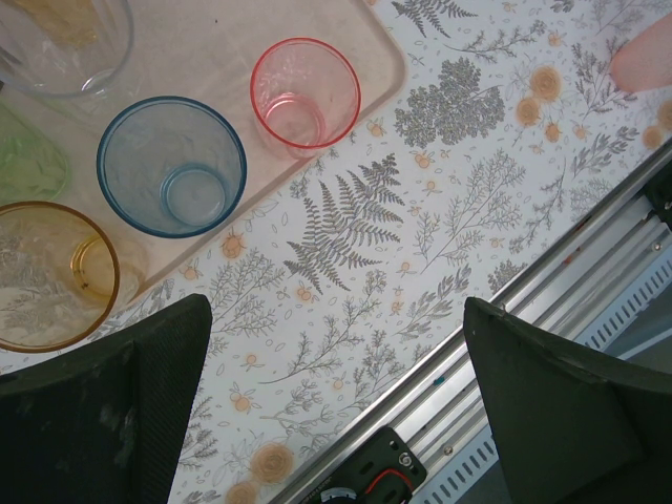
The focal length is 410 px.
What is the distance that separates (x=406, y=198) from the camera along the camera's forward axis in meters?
0.423

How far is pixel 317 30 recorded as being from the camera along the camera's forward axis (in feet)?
1.310

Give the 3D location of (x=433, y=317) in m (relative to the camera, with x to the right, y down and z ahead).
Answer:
(0.106, 0.068, 0.430)

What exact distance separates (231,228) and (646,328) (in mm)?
503

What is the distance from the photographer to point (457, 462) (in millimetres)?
437

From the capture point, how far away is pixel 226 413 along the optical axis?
0.383 m

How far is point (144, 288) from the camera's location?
0.364 meters

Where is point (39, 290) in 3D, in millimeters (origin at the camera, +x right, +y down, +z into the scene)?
(-208, 27, 289)

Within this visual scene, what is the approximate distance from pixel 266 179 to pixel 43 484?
1.107 feet

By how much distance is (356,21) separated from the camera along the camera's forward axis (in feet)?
1.339

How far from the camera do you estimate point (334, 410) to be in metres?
0.406

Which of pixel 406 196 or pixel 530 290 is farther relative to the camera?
pixel 530 290

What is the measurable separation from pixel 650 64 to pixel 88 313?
59.9cm

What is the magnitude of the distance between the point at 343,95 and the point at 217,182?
13.7 centimetres

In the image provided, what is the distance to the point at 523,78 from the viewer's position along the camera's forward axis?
0.455m

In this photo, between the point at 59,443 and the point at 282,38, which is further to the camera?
the point at 282,38

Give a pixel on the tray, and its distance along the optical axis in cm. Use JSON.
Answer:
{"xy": [210, 53], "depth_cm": 37.7}
